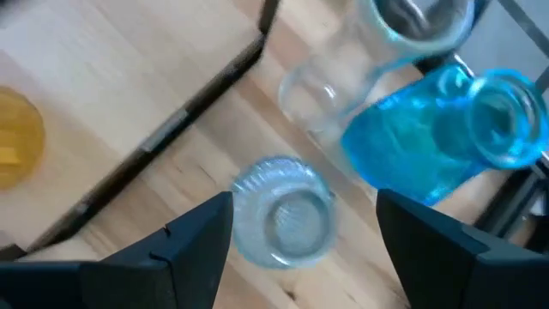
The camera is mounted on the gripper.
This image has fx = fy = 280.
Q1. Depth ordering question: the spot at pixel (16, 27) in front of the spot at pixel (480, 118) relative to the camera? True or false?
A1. false

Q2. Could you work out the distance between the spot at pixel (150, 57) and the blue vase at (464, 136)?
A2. I'd say 186 millimetres.

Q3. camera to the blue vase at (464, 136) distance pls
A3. 128 millimetres from the camera.

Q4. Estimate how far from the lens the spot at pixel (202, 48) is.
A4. 186 millimetres or so.

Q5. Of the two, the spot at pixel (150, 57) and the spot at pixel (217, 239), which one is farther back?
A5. The spot at pixel (150, 57) is further away.

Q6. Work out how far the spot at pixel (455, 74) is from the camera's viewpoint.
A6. It's roughly 153 millimetres from the lens.

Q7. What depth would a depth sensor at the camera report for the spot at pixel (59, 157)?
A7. The spot at pixel (59, 157) sits about 164 millimetres away.

